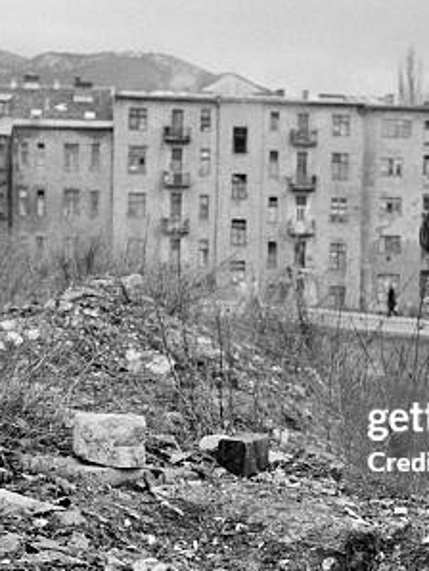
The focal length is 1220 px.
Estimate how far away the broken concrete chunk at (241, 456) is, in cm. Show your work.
Edge pixels: (212, 454), (269, 454)
Physical size ~ 27.0 cm
Apparent size = 269 - 212 = 57 px
Depth = focal length * physical size / apparent size = 1220 * 27.0 / 57 = 577.9 cm
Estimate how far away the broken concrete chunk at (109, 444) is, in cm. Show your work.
Edge pixels: (71, 438), (147, 438)
Physical size ~ 32.9 cm
Apparent size = 147 - 71 = 76 px
Depth = focal length * physical size / apparent size = 1220 * 32.9 / 76 = 528.1 cm
